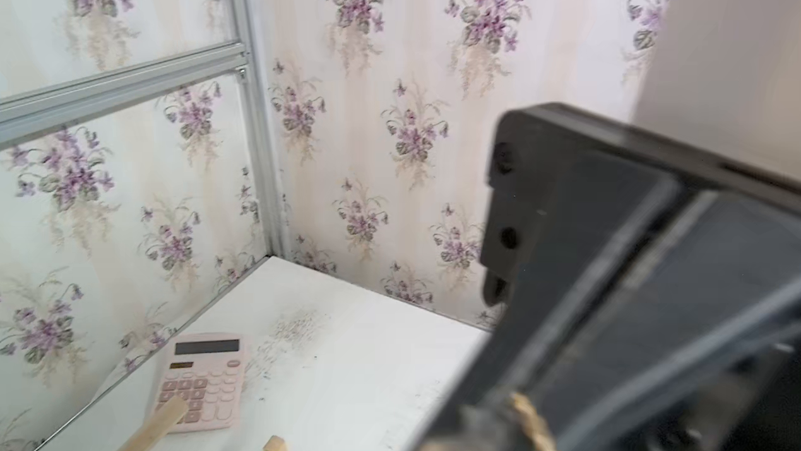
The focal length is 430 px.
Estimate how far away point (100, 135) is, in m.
0.58
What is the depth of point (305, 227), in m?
0.94
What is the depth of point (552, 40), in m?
0.59
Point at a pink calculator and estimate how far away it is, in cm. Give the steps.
Location: (206, 360)
Opposite edges: (190, 430), (205, 334)
Apparent size = sqrt((205 - 190)^2 + (430 - 334)^2) = 97 px
Real size ≈ 14.5 cm
Depth = focal length * real size / apparent size = 430 * 14.5 / 97 = 64.3 cm
